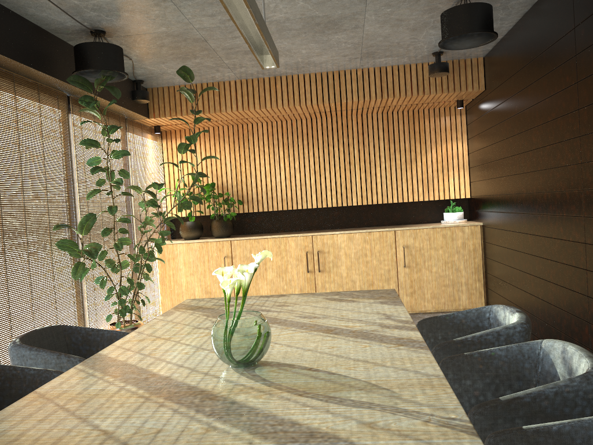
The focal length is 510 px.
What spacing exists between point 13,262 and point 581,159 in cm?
492

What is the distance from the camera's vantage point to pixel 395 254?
24.8 ft

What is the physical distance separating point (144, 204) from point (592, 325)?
5.35 metres

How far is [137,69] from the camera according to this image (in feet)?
20.7

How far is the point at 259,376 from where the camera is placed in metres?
2.31

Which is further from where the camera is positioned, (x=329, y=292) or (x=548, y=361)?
(x=329, y=292)

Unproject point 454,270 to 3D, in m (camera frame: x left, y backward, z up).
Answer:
(-2.30, -7.47, -0.70)

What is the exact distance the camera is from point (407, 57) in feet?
21.6

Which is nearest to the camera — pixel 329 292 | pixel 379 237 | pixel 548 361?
pixel 548 361

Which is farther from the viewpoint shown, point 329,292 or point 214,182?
point 214,182

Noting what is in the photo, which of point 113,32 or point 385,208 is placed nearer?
point 113,32

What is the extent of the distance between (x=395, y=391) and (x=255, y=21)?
2.43m

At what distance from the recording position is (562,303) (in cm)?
478

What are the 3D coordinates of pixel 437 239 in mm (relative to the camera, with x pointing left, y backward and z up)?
(-2054, -7481, -249)

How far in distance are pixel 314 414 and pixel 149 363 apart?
44.3 inches

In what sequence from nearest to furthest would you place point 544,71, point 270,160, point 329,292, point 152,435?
point 152,435 → point 329,292 → point 544,71 → point 270,160

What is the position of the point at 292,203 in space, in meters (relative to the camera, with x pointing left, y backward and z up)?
(0.06, -8.48, 0.31)

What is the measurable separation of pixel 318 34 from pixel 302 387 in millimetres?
4303

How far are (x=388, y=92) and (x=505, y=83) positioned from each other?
1528 mm

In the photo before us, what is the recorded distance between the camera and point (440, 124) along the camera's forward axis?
8050 millimetres

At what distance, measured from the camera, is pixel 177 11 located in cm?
460

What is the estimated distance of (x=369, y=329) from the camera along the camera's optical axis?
9.92 feet

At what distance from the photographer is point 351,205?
8.39 meters
